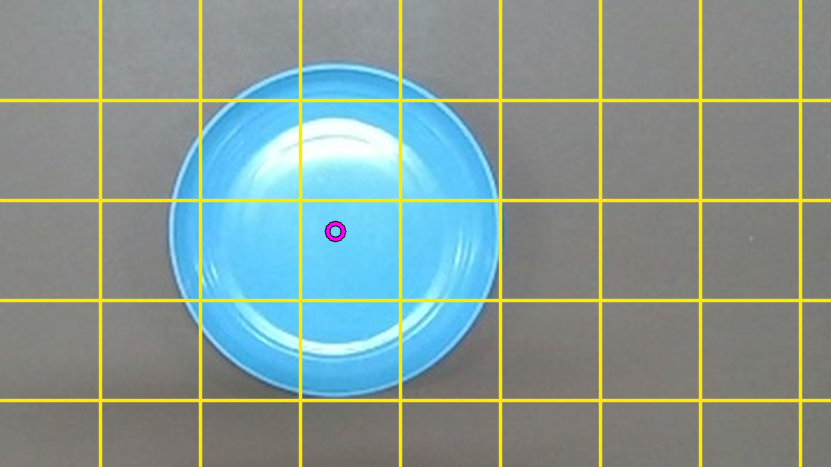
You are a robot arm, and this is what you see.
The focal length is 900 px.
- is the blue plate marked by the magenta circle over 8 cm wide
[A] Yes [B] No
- A
